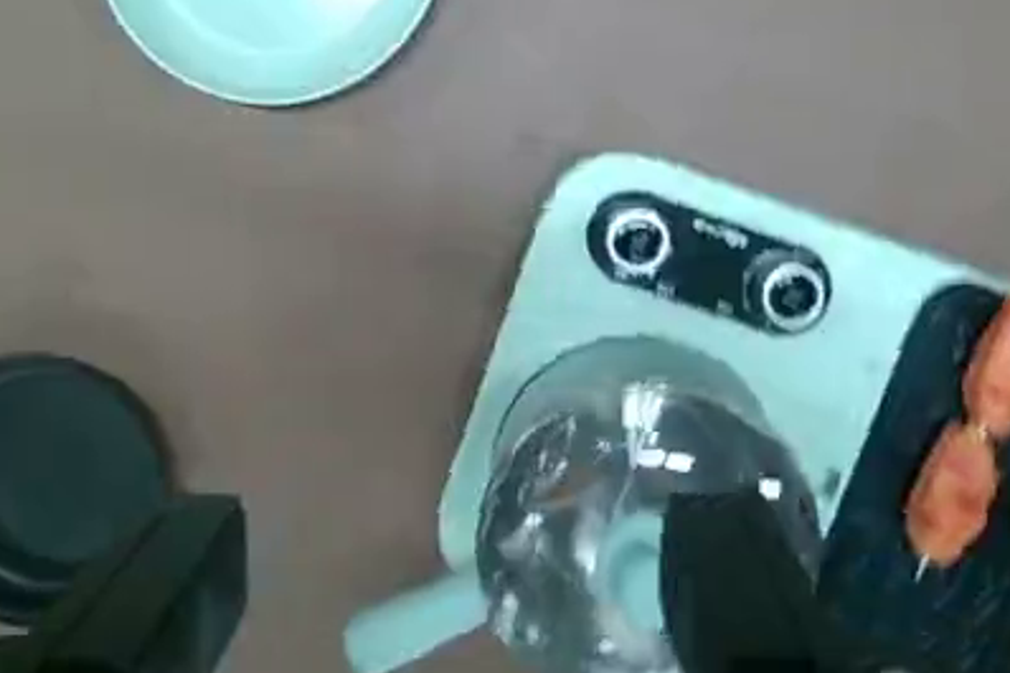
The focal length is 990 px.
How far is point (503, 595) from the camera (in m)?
0.438
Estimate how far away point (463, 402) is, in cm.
58.4
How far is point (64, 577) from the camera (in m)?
0.592
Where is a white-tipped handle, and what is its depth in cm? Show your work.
Position in the image: (399, 631)
Endpoints: (403, 596), (428, 654)
Apparent size = sqrt((428 - 403)^2 + (654 - 596)^2) = 63 px
Physical size ≈ 3.1 cm
Distance from the camera = focal length * physical size / apparent size = 990 * 3.1 / 63 = 48.7 cm
